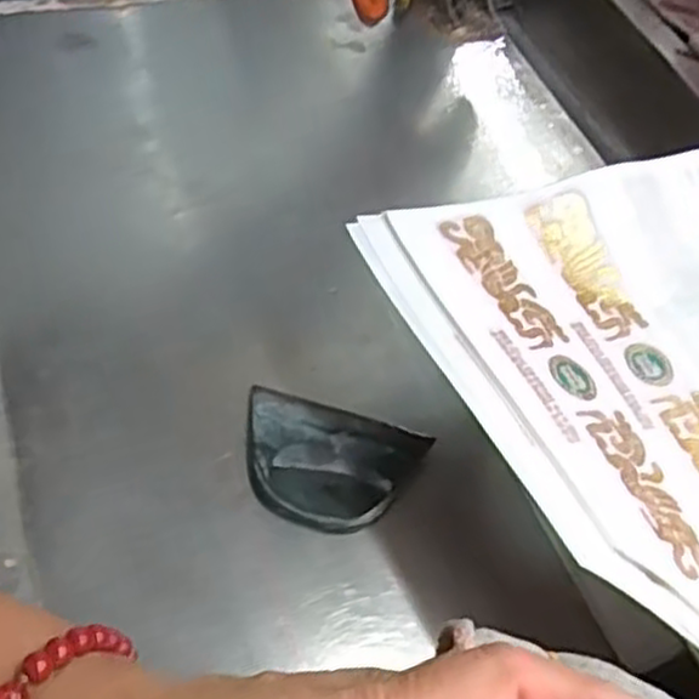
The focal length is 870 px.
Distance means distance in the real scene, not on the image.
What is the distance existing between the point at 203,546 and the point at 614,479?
0.534 feet

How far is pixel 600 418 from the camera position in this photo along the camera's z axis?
34.5cm

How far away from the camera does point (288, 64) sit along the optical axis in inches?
22.21

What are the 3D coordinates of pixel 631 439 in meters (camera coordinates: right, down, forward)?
(0.109, 0.035, 0.347)

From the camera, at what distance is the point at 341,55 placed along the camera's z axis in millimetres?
585

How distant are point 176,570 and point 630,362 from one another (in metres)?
0.21

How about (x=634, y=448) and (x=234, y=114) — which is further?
(x=234, y=114)

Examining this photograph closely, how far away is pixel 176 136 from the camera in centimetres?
50.8

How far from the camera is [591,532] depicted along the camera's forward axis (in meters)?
0.30

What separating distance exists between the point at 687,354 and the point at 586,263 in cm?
5.8

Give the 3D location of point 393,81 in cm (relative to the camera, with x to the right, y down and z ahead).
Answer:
(2.9, -18.1, 59.6)

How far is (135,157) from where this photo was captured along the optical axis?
49.0 cm

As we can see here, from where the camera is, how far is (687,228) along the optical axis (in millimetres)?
428

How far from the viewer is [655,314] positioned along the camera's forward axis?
40.1 cm

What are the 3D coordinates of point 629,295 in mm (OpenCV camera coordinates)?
(125, -24, 402)

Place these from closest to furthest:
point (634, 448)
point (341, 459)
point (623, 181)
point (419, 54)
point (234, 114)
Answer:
point (634, 448), point (341, 459), point (623, 181), point (234, 114), point (419, 54)

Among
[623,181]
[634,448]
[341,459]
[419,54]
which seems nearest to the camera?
[634,448]

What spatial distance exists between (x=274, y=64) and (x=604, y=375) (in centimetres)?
31.5

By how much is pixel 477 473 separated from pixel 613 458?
26.2cm

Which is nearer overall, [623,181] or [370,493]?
[370,493]

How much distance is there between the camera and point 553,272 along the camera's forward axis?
39.7 centimetres

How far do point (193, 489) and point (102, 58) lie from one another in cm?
30.6
